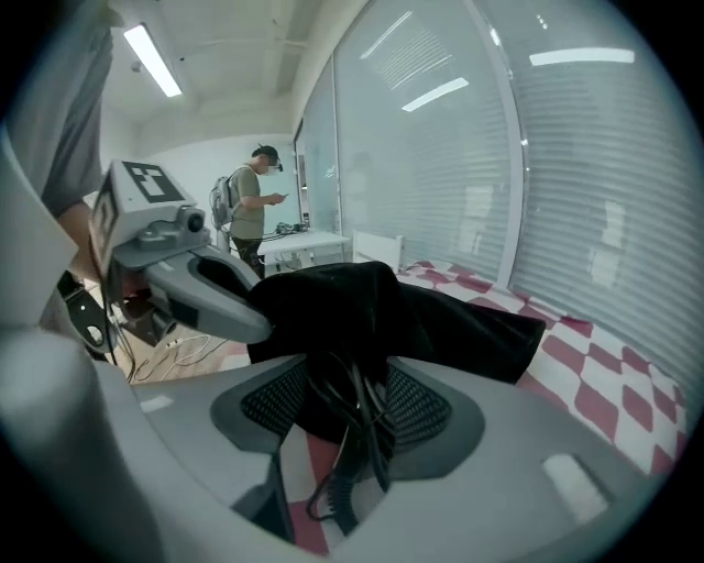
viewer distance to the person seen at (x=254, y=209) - 115.1 cm
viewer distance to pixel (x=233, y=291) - 13.9 cm
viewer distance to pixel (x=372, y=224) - 88.5 cm
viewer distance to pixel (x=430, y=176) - 49.7 cm
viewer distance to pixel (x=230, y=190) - 103.8 cm
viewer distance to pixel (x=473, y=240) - 42.3 cm
